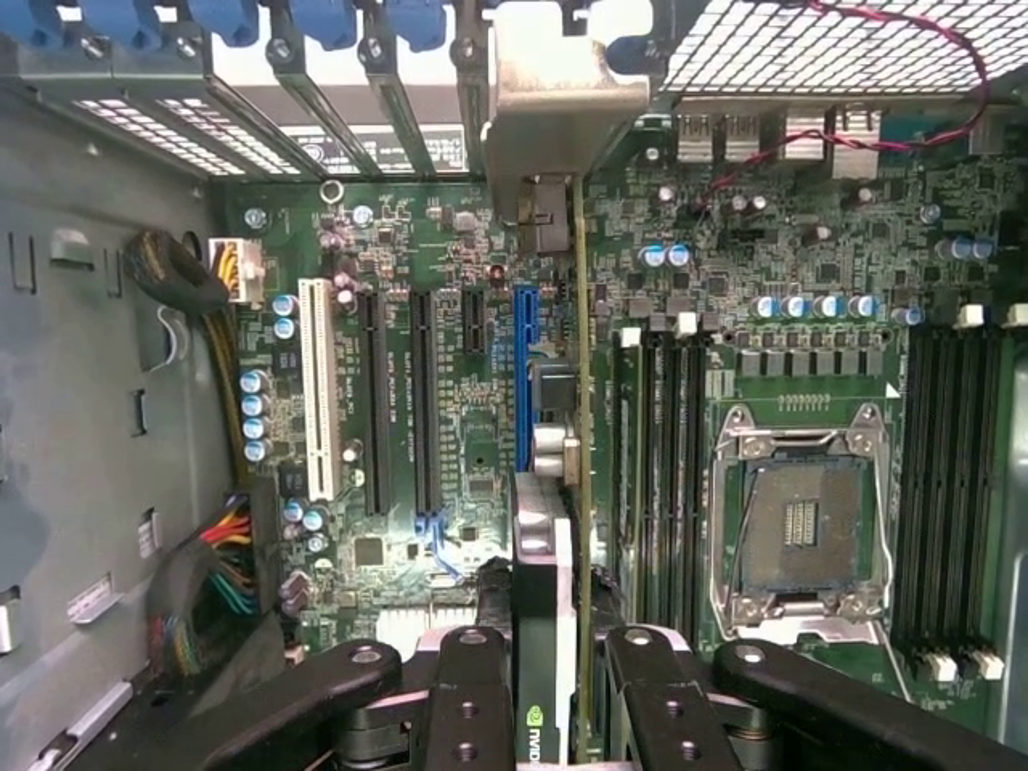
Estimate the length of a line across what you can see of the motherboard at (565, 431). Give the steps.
Actual size ≈ 31.4 cm
Edge pixels: (246, 424), (1002, 442)
Size in pixels = sqrt((1002 - 246)^2 + (442 - 424)^2) = 756 px
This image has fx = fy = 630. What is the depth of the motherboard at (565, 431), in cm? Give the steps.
Distance from the camera = focal length * actual size / size in pixels = 630 * 31.4 / 756 = 26.2 cm
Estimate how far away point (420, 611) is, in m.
0.264
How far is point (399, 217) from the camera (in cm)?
24.8
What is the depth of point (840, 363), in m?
0.255
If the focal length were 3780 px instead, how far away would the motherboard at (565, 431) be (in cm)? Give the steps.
Distance from the camera = focal length * actual size / size in pixels = 3780 * 31.4 / 756 = 157.0 cm
